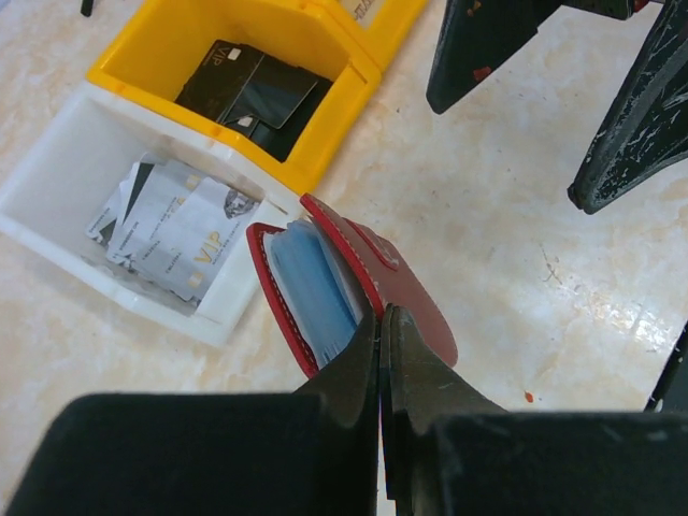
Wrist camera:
<question>How far into the scene is the holder at (399, 282), counting from the camera (centimetres)?</question>
<answer>16.6</answer>
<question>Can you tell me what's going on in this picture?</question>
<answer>A black gripper is holding a red card wallet above a pale surface, next to a white bin and a yellow bin with cards in them.</answer>
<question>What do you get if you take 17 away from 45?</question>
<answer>Twenty-eight</answer>
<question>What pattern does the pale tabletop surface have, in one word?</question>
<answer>Marbled</answer>
<question>What distance separates point (443, 70) from the holder at (399, 282) (centimetres)?</question>
<answer>10.1</answer>
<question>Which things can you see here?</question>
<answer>Yellow bin, white bin, cards, red card wallet, black grippers</answer>
